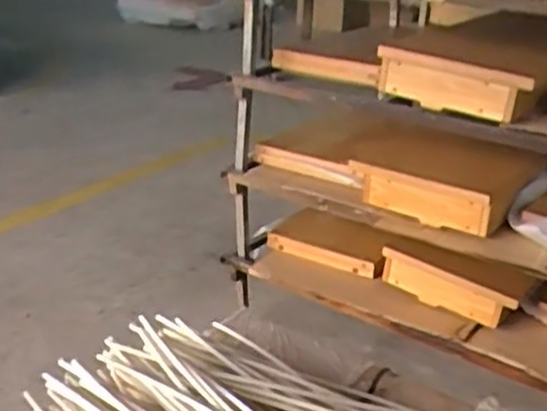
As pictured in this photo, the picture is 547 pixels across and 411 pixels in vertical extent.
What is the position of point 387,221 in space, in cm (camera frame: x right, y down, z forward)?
(29.4, 4.0, 189.7)

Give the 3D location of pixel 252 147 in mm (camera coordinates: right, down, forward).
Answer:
(-62, -174, 2193)

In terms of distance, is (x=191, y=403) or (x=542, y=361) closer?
(x=191, y=403)

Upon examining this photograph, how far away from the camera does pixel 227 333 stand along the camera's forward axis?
115.8cm

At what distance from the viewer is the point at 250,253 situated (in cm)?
248.1

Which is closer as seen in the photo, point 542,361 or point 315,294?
point 542,361

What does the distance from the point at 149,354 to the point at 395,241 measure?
56.24 inches

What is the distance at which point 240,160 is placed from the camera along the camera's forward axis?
2189 mm

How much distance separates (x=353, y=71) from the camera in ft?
6.533

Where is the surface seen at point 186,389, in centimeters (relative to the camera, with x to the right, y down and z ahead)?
(-10.7, 22.7, 89.9)

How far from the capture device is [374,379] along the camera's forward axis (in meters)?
1.098

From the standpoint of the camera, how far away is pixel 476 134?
177.1 centimetres

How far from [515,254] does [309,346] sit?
0.835 meters

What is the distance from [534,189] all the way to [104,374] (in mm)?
1430

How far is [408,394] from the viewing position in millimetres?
1117

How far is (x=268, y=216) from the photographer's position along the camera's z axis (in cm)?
240.1

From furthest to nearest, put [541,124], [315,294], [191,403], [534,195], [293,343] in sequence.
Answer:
[315,294] > [534,195] > [541,124] > [293,343] > [191,403]

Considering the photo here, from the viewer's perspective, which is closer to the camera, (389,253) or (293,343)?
(293,343)

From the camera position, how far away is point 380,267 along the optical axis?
213.0cm

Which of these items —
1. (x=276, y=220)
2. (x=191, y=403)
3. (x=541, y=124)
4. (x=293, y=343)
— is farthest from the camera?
(x=276, y=220)

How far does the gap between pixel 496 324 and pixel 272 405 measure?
1.252m

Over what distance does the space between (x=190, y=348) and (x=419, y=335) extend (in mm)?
1193

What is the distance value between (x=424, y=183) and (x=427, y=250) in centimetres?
26.5
